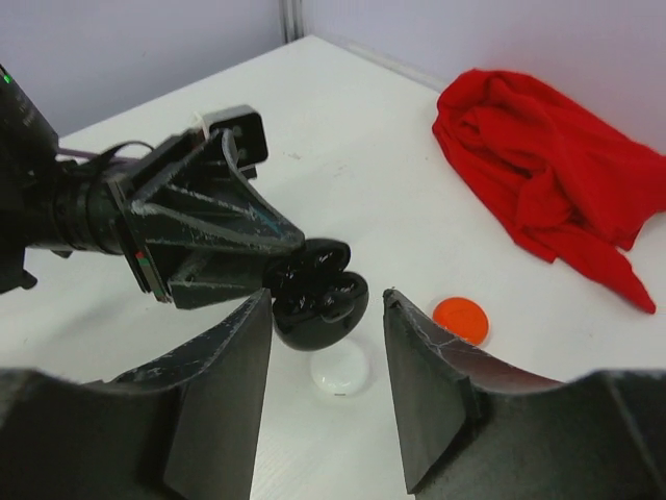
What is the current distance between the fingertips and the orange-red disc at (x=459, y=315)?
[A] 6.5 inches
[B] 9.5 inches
[B]

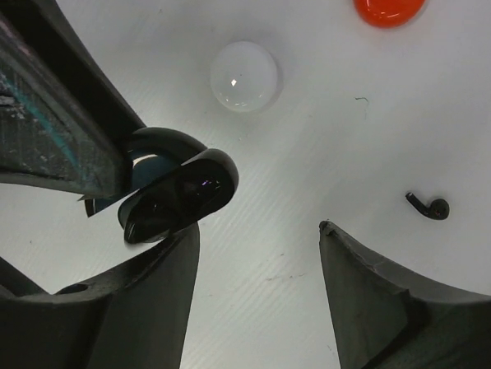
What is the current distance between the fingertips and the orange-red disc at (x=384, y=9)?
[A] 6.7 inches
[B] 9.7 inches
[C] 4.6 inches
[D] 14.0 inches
[A]

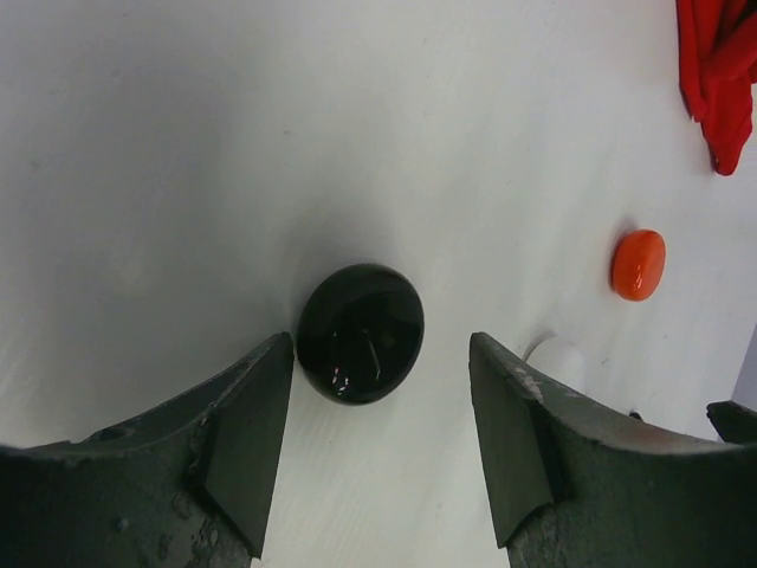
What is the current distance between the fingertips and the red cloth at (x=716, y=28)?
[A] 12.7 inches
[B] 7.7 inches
[A]

